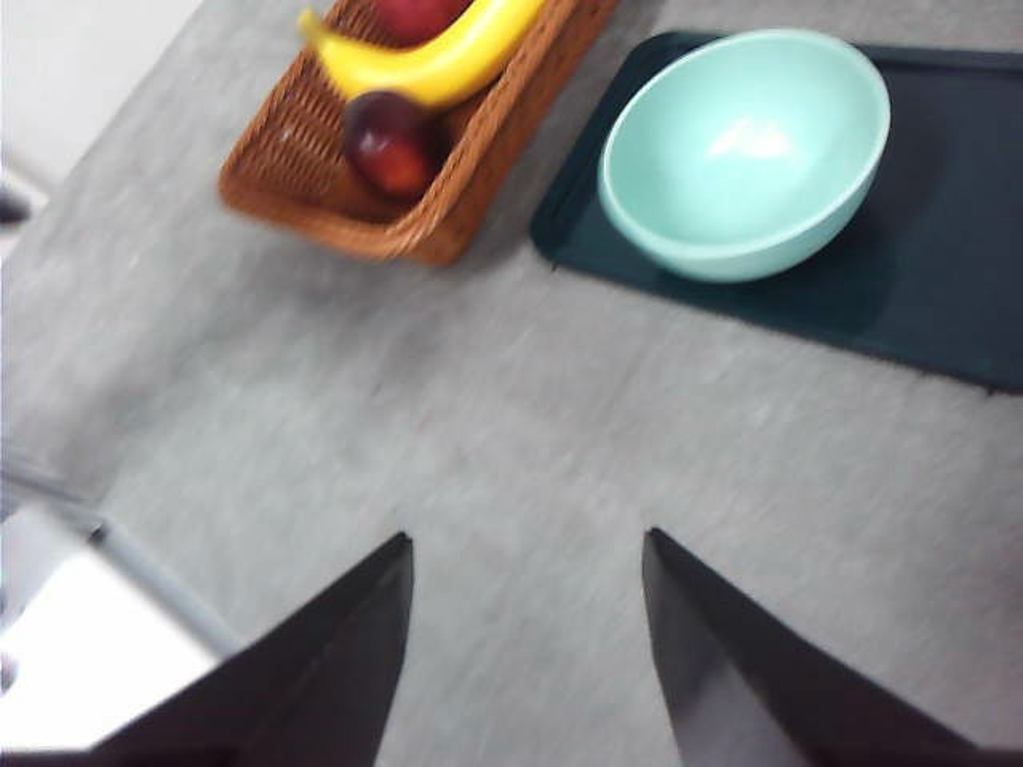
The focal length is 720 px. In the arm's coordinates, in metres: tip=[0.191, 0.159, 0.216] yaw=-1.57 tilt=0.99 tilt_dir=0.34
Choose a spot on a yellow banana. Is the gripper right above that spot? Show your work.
Yellow banana: at (440, 56)
Spot straight below the gripper: (759, 698)
Error right in the picture ≈ -0.121 m
Error up in the picture ≈ 0.362 m
Picture right, in the arm's axes = (cos(yaw), sin(yaw)) = (cos(-1.57), sin(-1.57)) = (0.001, -1.000)
Picture up, in the arm's axes = (-sin(yaw), cos(yaw)) = (1.000, 0.001)
Move = error right × picture right + error up × picture up = -0.121 × (0.001, -1.000) + 0.362 × (1.000, 0.001) = (0.362, 0.121) m
Goal = tip + move = (0.191, 0.159) + (0.362, 0.121) = (0.553, 0.280) m
Length of the move = √(0.362² + 0.121²) = 0.382 m
Lined up (within 0.02 m)? 0.382 ≥ 0.02, so no
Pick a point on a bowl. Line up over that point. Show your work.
Bowl: at (744, 152)
Spot straight below the gripper: (759, 698)
Error right in the picture ≈ 0.036 m, ignoring height (the point only appears left of the landing spot because of the viewpoint)
Error up in the picture ≈ 0.255 m
Picture right, in the arm's axes = (cos(yaw), sin(yaw)) = (cos(-1.57), sin(-1.57)) = (0.001, -1.000)
Picture up, in the arm's axes = (-sin(yaw), cos(yaw)) = (1.000, 0.001)
Move = error right × picture right + error up × picture up = 0.036 × (0.001, -1.000) + 0.255 × (1.000, 0.001) = (0.255, -0.036) m
Goal = tip + move = (0.191, 0.159) + (0.255, -0.036) = (0.446, 0.123) m
Length of the move = √(0.255² + (-0.036)²) = 0.258 m
Lined up before moving (within 0.02 m)? 0.258 ≥ 0.02, so no
